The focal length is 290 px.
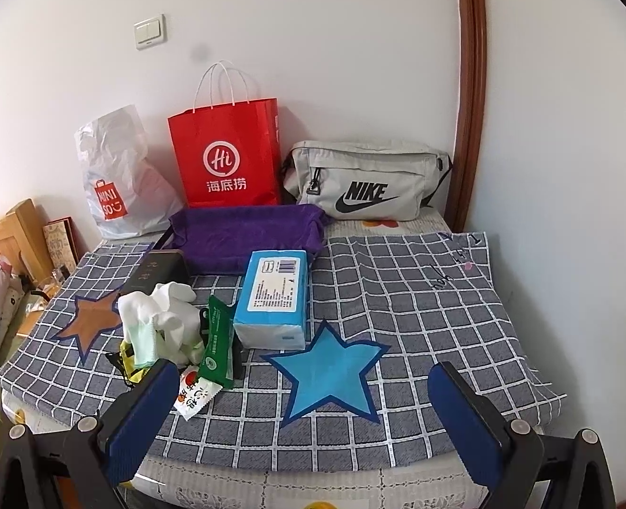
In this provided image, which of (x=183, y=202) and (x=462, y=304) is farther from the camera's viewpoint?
(x=183, y=202)

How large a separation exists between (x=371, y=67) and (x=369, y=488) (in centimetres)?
79.7

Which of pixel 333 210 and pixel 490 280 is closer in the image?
pixel 490 280

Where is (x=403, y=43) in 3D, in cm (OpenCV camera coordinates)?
(22.6, -52.6, 56.0)

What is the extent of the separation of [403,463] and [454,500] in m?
0.079

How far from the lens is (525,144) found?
456 millimetres

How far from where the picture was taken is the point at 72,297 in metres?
0.458

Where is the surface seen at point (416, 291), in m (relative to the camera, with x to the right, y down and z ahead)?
(0.172, 0.060, 0.461)

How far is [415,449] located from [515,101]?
26.32 inches

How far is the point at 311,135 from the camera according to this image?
0.699 meters

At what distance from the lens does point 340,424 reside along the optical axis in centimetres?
28.7

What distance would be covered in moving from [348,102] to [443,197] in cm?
38.8

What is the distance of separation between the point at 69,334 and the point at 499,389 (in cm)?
70.1

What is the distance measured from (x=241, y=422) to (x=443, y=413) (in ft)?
0.915

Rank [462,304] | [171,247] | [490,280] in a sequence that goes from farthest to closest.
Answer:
[171,247]
[490,280]
[462,304]

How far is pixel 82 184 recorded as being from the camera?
718mm

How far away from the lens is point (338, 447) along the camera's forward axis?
0.872 ft

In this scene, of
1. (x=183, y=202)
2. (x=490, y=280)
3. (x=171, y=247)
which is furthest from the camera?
(x=183, y=202)

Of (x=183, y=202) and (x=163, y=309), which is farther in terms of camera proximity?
(x=183, y=202)

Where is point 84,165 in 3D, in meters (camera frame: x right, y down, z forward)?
(-0.525, -0.222, 0.502)

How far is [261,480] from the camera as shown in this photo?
0.772ft

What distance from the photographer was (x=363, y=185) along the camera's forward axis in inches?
24.44

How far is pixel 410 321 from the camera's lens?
0.413 m
